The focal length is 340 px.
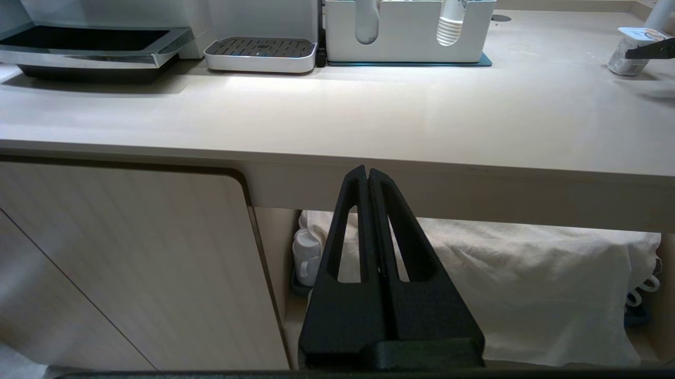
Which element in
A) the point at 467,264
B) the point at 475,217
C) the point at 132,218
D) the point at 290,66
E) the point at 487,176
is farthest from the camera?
the point at 467,264

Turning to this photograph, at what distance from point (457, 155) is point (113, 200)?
480mm

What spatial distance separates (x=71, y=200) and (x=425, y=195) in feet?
1.678

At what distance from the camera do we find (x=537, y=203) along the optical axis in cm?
43.4

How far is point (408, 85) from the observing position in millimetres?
558

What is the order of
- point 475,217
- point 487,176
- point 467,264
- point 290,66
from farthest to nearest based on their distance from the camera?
1. point 467,264
2. point 290,66
3. point 475,217
4. point 487,176

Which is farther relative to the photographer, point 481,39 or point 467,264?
point 467,264

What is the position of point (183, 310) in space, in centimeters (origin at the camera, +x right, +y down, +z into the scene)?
(-32.0, 24.4, 72.9)

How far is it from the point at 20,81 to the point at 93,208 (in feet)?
0.865

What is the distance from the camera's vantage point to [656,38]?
0.542 metres

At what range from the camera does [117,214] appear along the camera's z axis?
0.522m

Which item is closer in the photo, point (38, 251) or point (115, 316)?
point (38, 251)

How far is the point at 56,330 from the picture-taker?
0.889 meters

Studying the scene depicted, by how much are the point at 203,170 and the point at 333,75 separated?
10.90 inches

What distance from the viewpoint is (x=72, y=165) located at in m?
0.462

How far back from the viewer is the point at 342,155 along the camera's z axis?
417mm

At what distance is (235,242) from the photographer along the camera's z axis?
1.770 ft

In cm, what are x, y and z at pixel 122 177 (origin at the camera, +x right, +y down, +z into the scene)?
(-28.6, -2.4, 46.4)

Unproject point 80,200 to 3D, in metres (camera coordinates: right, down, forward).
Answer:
(-0.376, 0.009, 0.510)

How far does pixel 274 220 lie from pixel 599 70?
63.7cm

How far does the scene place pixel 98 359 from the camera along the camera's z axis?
1.015 meters

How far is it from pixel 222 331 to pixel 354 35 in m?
0.678
